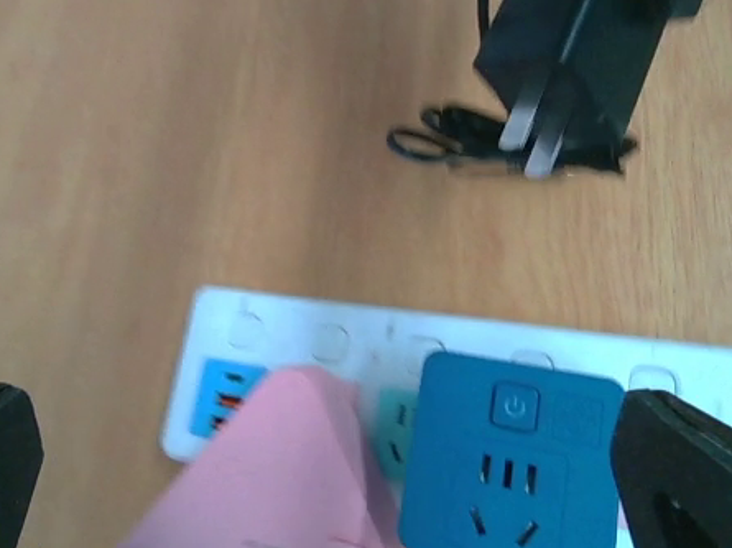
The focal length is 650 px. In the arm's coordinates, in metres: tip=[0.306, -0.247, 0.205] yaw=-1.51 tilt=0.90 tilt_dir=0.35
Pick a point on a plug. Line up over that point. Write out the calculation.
Plug: pixel (512, 497)
Going straight down, the gripper lands at: (451, 447)
Gap right in the image ≈ 0.016 m
Gap up in the image ≈ -0.014 m
Image right, in the arm's axes = (cos(yaw), sin(yaw)) = (cos(-1.51), sin(-1.51)) = (0.061, -0.998)
Image up, in the arm's axes = (-sin(yaw), cos(yaw)) = (0.998, 0.061)
Move = gap right × image right + gap up × image up = 0.016 × (0.061, -0.998) + (-0.014) × (0.998, 0.061) = (-0.013, -0.017) m
Goal = tip + move = (0.306, -0.247) + (-0.013, -0.017) = (0.293, -0.264) m
Length of the move = √((-0.013)² + (-0.017)²) = 0.021 m
Lined up already (within 0.02 m)? 0.021 ≥ 0.02, so no
